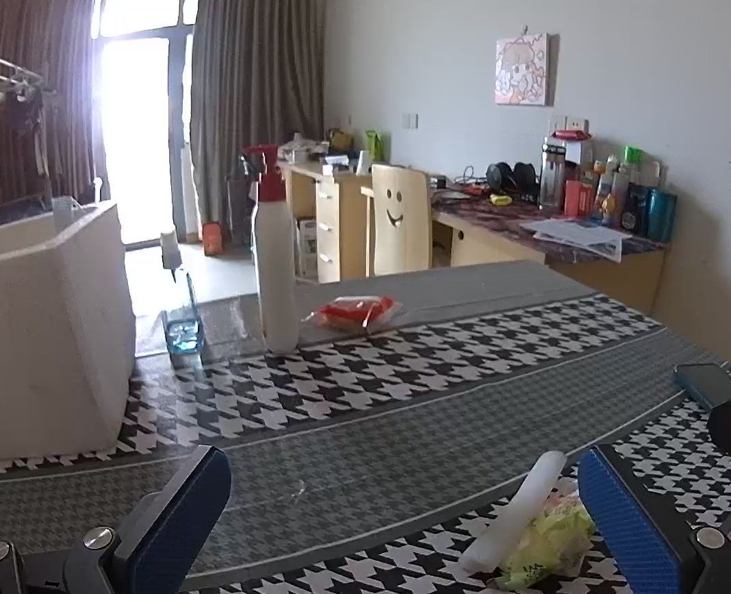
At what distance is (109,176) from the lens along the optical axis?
3.12 m

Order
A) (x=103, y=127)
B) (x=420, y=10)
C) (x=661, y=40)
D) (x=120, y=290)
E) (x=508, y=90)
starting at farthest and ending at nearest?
(x=103, y=127) → (x=420, y=10) → (x=508, y=90) → (x=661, y=40) → (x=120, y=290)

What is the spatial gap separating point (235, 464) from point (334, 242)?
1.76 metres

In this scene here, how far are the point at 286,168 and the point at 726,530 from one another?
283.0 centimetres

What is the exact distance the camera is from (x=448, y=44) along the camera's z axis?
70.26 inches

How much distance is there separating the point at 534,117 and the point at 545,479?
151.1cm

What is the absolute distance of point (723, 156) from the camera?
2.530ft

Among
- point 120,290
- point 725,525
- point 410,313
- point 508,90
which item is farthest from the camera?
point 508,90

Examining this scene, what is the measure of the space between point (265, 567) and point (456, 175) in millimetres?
1941

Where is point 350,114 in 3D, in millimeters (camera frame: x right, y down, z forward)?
(-138, -1392, 3019)

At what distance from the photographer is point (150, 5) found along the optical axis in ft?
8.90

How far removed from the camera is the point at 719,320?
33.60 inches

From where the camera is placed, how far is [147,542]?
0.07 meters

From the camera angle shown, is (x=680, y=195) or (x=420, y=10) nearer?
(x=680, y=195)

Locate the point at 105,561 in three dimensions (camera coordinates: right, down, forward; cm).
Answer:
(-5.1, 4.8, 5.7)

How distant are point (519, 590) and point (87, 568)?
0.20m

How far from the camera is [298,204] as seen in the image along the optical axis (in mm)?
2632

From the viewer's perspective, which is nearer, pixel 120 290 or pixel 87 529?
pixel 87 529

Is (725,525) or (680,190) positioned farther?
(680,190)

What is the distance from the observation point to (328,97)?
3.39 metres

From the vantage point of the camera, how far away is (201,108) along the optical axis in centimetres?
315.2

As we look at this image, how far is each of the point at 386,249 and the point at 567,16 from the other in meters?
1.09

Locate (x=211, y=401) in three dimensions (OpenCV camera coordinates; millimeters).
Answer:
(-131, 85, 332)
